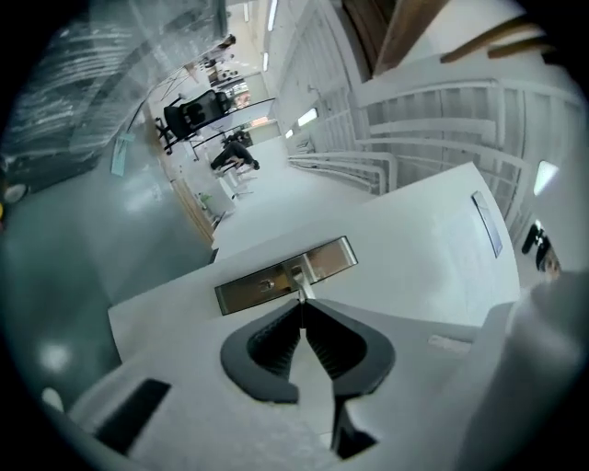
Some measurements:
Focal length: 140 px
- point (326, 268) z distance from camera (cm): 29.2
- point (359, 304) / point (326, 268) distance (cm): 11.1
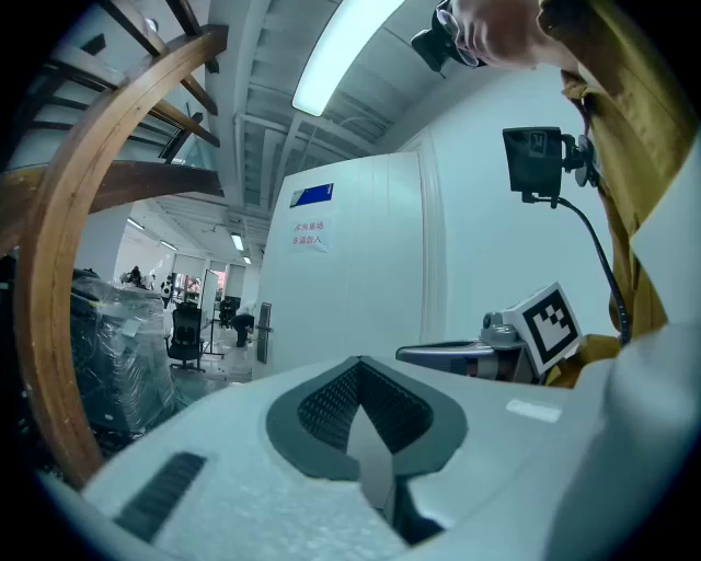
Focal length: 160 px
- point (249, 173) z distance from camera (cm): 164.3
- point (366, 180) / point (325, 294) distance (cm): 62.0
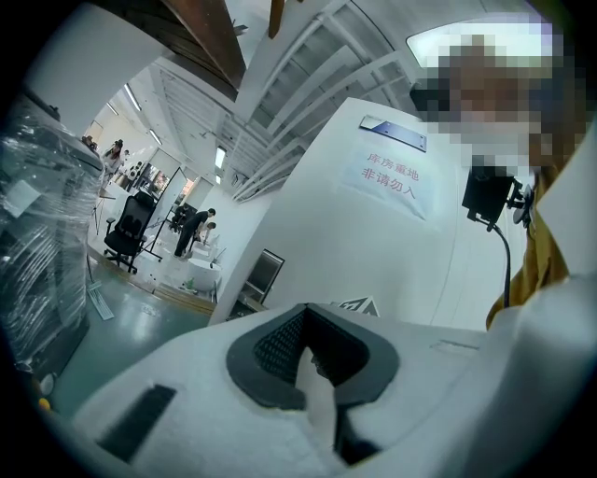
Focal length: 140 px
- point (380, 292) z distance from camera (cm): 31.0
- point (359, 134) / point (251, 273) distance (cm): 60.9
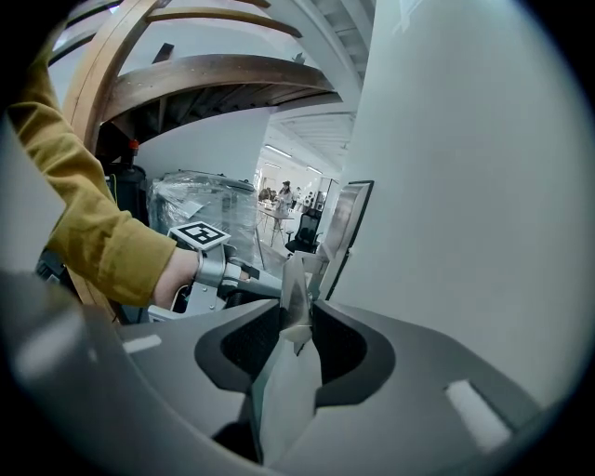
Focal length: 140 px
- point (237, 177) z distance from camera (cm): 200.4
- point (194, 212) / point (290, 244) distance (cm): 200.2
